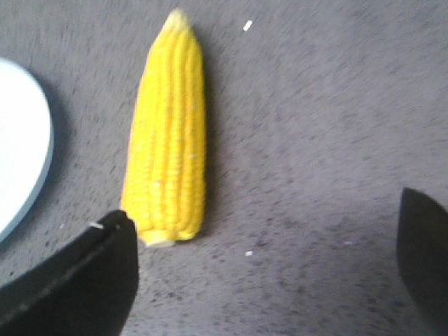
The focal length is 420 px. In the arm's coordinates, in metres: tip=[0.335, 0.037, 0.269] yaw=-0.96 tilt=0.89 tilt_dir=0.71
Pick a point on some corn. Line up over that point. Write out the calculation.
Corn: pixel (163, 191)
Where the gripper would land: (306, 306)
Offset right in the picture: about -0.078 m
Offset up in the picture: about 0.059 m
Picture right, in the arm's axes = (cos(yaw), sin(yaw)) = (cos(-0.96), sin(-0.96)) = (0.574, -0.819)
Picture up, in the arm's axes = (-sin(yaw), cos(yaw)) = (0.819, 0.574)
Move = offset right * picture right + offset up * picture up = -0.078 * (0.574, -0.819) + 0.059 * (0.819, 0.574) = (0.004, 0.098) m
Goal = tip + move = (0.335, 0.037) + (0.004, 0.098) = (0.339, 0.135) m
Distance to move = sqrt(0.004^2 + 0.098^2) = 0.098 m
Lined up before the move (within 0.02 m)? 0.098 >= 0.02, so no
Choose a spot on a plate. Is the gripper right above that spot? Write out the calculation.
Plate: pixel (21, 116)
Where the gripper would land: (306, 306)
Offset right in the picture: about -0.213 m
Offset up in the picture: about 0.142 m
Picture right, in the arm's axes = (cos(yaw), sin(yaw)) = (cos(-0.96), sin(-0.96)) = (0.574, -0.819)
Picture up, in the arm's axes = (-sin(yaw), cos(yaw)) = (0.819, 0.574)
Move = offset right * picture right + offset up * picture up = -0.213 * (0.574, -0.819) + 0.142 * (0.819, 0.574) = (-0.006, 0.256) m
Goal = tip + move = (0.335, 0.037) + (-0.006, 0.256) = (0.329, 0.293) m
Distance to move = sqrt((-0.006)^2 + 0.256^2) = 0.256 m
Lined up (within 0.02 m)? 0.256 >= 0.02, so no
